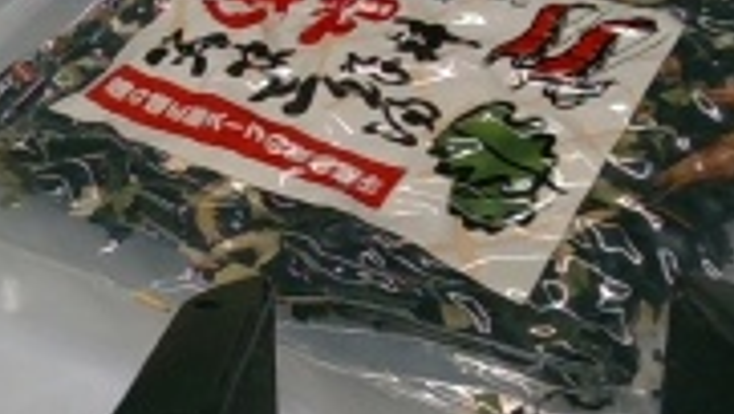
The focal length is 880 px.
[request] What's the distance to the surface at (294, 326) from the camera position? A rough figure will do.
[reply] Depth: 17 cm.
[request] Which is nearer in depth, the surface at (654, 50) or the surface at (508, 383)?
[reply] The surface at (508, 383) is closer to the camera.
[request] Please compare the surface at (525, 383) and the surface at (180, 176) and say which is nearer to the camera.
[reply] The surface at (525, 383), I think.
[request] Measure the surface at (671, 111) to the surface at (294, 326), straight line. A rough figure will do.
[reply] Approximately 10 cm.
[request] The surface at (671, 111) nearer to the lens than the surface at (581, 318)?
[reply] No
